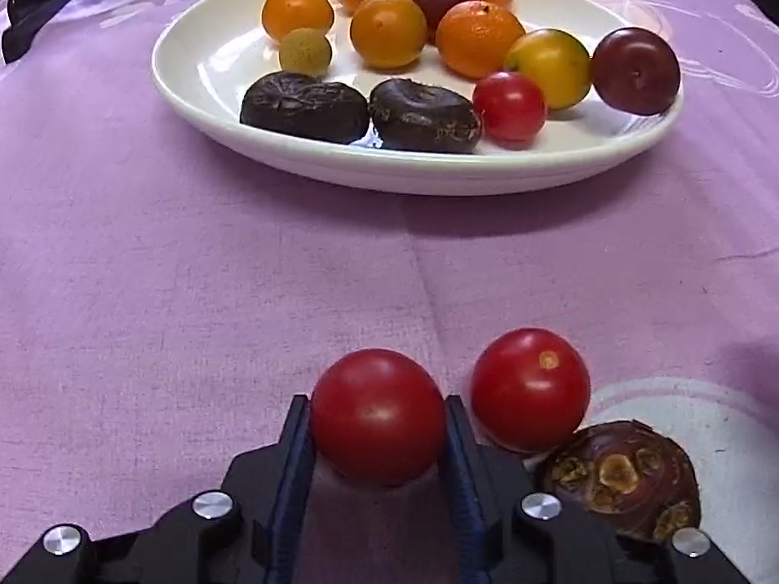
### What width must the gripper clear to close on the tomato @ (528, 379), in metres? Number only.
0.028

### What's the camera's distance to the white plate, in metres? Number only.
0.236

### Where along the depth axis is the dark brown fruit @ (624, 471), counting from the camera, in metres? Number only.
0.098

